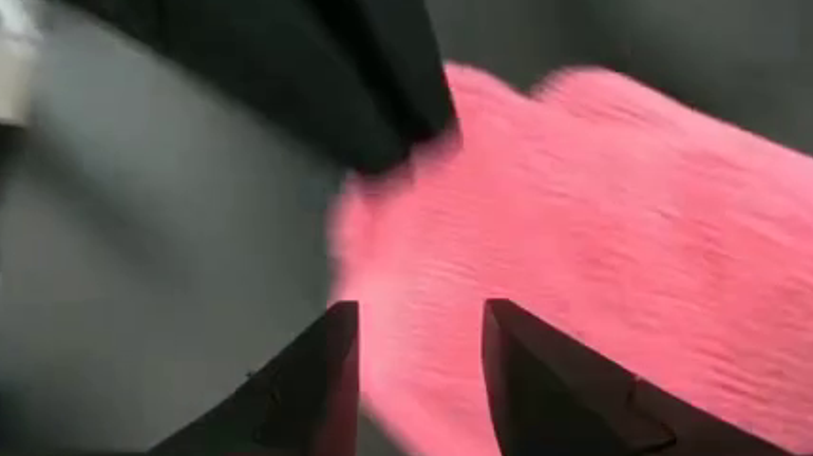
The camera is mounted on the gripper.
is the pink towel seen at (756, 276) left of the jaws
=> Nope
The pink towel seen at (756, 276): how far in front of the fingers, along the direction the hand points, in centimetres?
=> 2.2 centimetres
